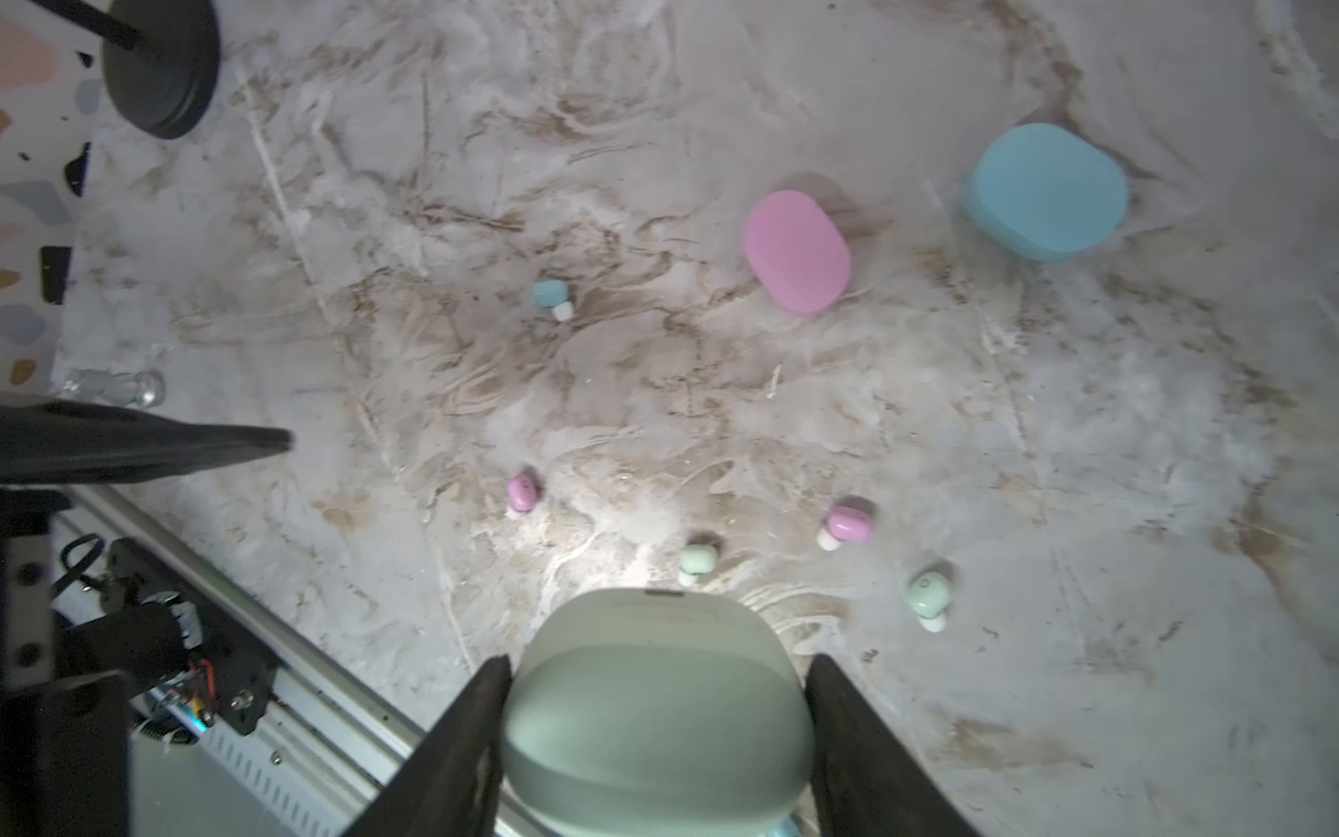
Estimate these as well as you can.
[request] Taking the pale green charging case located at 655,709 as the starting point, is the blue case located at 1048,193 up or down in the frame?
[reply] up
[request] how far and which way, in camera directions (left/right, up/down, forward/back), is the pink case located at 796,250 from the pale green charging case located at 655,709? (in m) Count left and up and forward as positive.
[reply] [-0.067, 0.124, 0.144]
[request] Horizontally, relative to the blue case located at 1048,193, is the pink case located at 796,250 left or right in the picture?
[reply] left
[request] The blue case located at 1048,193 is the goal; which way does the pale green charging case located at 655,709 move relative to the camera: farther or closer?
[reply] farther
